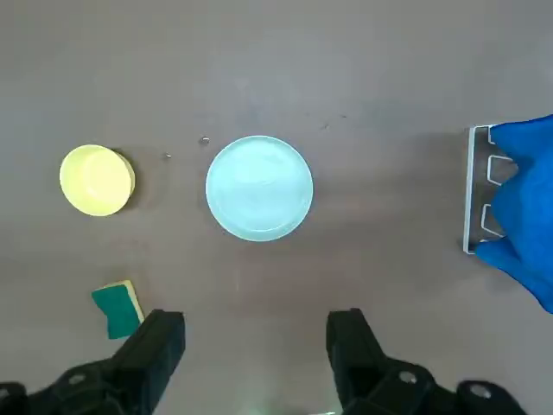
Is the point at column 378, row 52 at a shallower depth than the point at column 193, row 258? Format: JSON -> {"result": true}
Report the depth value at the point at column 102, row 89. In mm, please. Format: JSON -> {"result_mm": 559}
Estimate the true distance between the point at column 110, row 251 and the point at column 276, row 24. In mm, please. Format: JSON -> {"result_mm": 496}
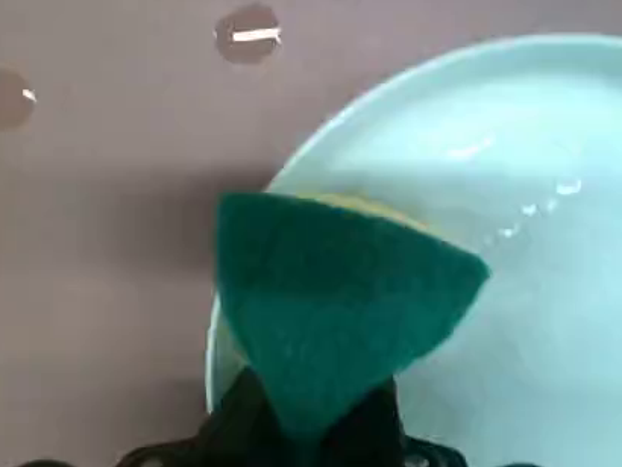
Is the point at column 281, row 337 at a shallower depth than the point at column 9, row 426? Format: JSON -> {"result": true}
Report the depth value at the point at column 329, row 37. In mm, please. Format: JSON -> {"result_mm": 163}
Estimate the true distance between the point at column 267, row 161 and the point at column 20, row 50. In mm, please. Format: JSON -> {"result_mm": 78}
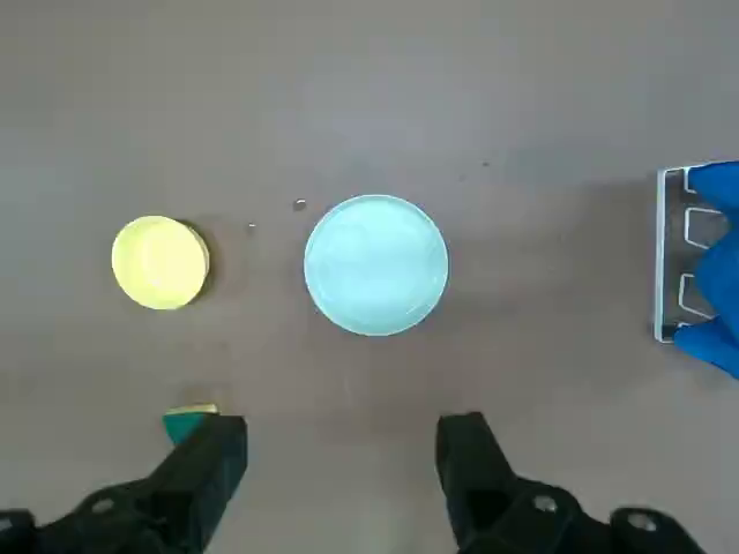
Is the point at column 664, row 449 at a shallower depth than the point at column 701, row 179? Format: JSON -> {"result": false}
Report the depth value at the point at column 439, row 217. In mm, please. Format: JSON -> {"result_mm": 575}
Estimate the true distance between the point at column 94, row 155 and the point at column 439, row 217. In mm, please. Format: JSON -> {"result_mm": 453}
